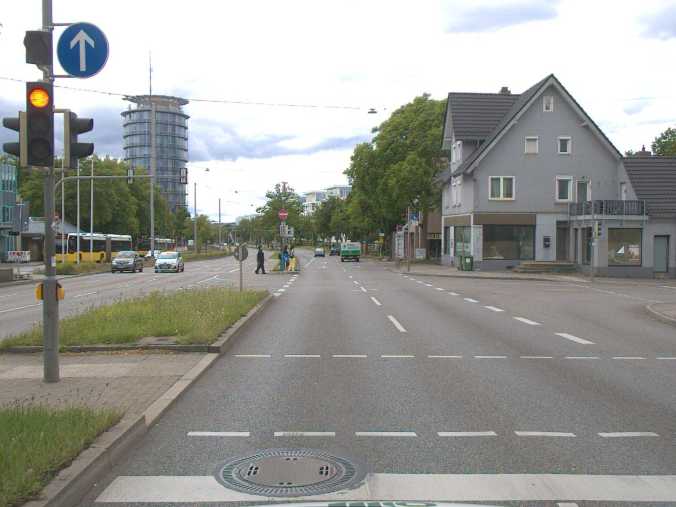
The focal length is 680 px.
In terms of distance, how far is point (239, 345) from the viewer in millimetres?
10899

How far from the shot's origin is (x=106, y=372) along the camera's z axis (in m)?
8.29

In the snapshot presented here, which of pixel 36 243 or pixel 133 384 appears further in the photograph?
pixel 36 243

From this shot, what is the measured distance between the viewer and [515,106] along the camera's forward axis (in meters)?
47.0

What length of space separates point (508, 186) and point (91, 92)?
39.0 meters

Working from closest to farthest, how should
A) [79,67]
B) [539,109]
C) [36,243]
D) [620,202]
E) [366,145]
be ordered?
[79,67], [620,202], [539,109], [366,145], [36,243]

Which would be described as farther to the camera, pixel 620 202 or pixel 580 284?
pixel 620 202

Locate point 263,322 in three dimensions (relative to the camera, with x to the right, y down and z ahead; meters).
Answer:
(-1.53, 1.35, 14.09)

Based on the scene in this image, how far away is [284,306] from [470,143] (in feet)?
106

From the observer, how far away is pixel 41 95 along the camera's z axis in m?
7.35

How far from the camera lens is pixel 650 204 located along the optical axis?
4020 cm

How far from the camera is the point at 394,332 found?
41.7ft

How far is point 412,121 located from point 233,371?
54977 millimetres

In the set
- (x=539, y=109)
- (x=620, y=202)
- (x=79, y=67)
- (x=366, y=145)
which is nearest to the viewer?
(x=79, y=67)

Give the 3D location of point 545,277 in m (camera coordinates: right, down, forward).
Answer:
(11.25, 1.22, 36.79)

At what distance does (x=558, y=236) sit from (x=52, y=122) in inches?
1612

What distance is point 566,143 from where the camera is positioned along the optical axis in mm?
43892

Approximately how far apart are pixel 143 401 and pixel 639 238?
39825 millimetres

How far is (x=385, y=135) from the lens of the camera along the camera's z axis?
61.7m

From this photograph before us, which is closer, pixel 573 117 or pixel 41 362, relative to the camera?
pixel 41 362

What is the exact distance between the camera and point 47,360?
9.31 metres

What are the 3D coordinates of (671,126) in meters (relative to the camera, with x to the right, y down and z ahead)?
(26.17, -9.49, 53.15)

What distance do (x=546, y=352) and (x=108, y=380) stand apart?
6.39m
